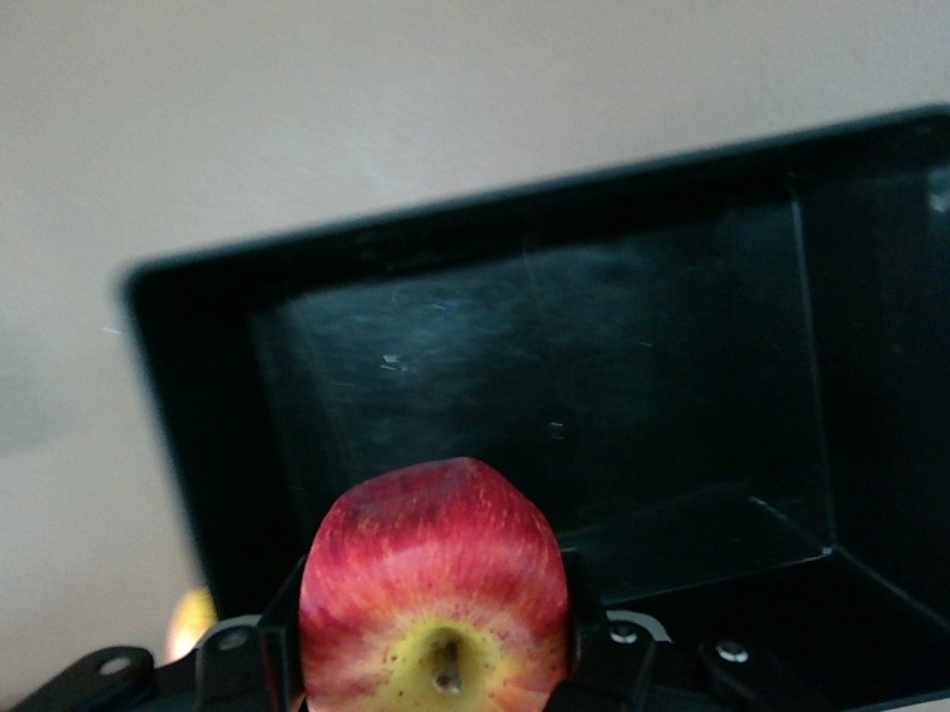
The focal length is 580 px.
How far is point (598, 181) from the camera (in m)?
0.199
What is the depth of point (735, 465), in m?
0.331
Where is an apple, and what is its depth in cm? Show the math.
Position in the image: (434, 589)
Opposite edges: (302, 584), (566, 584)
Size in pixels = 566 - 302 = 264 px
Actual size ≈ 6.2 cm
Distance from the camera = focal length × actual size / size in pixels = 580 × 6.2 / 264 = 13.6 cm
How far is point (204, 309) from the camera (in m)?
0.261
